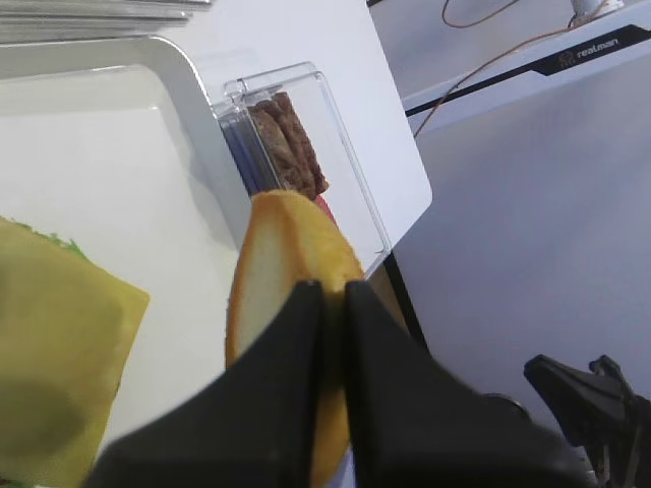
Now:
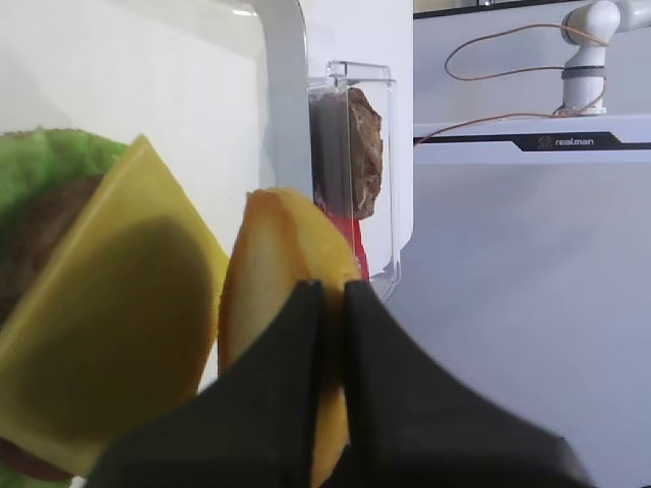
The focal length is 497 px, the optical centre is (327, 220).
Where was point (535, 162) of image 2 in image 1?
[564, 82]
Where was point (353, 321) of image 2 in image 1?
on the gripper
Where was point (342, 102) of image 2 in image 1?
[245, 115]
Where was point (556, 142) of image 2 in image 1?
[579, 55]
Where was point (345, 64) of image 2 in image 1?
[242, 80]
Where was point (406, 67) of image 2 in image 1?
[368, 45]
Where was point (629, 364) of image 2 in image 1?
out of view
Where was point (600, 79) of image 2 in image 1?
out of view
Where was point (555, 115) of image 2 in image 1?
[571, 27]
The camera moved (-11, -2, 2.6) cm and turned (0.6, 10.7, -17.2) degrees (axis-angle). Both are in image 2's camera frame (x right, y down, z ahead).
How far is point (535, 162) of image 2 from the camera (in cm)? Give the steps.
Match in image 1: (564, 82)
Lens distortion: small
With the camera's turn undone = (564, 82) rotated by (-0.6, -10.7, 17.2) degrees = (485, 155)
Disparity in x = 485 - 535 = -50 px
Pixels from centre = 485 - 327 = 158 px
Depth = (focal length * move right - pixels from centre * move ahead) / disparity = (497 * (-11) - 158 * 2.6) / (-50) = (-5467 - 410.8) / (-50) = -5877.8 / (-50) = 117.6 cm
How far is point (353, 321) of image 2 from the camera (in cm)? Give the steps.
Match in image 1: it moves with the camera, so can't triangulate
Estimated depth ≈ 9.6 cm
